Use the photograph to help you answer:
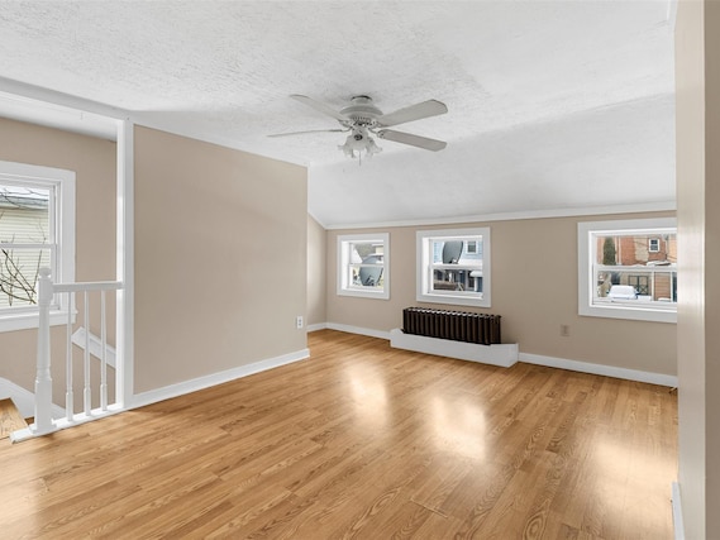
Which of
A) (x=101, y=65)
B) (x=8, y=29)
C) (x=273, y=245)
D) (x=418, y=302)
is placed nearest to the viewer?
(x=8, y=29)

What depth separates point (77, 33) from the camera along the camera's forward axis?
184cm

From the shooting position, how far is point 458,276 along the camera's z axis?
5.42 meters

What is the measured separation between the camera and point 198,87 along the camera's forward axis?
249 centimetres

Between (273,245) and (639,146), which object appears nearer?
(639,146)

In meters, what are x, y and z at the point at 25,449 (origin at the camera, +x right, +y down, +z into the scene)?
(-2.15, 1.16, 2.26)

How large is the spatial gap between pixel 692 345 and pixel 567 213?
3.25 meters

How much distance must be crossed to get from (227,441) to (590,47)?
3235mm

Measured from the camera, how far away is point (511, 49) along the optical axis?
2.07m

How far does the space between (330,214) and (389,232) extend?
1.04 metres

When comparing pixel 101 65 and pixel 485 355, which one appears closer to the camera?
pixel 101 65

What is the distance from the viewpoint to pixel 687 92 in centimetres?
142

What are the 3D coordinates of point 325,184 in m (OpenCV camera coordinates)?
(-0.50, -1.23, 5.28)

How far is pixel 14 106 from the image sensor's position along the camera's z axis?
9.51ft

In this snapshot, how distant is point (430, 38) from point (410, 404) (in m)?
2.69

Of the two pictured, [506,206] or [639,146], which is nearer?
[639,146]

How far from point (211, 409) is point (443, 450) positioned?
6.08 ft

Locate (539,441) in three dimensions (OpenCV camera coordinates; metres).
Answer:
(1.22, 1.18, 2.58)

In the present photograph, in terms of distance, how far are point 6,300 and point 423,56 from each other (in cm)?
422

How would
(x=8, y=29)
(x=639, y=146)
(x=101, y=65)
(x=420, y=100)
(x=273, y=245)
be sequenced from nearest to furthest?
(x=8, y=29)
(x=101, y=65)
(x=420, y=100)
(x=639, y=146)
(x=273, y=245)

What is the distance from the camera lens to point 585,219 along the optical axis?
14.0 feet

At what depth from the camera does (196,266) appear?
342cm

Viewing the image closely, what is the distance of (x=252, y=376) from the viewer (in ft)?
12.6
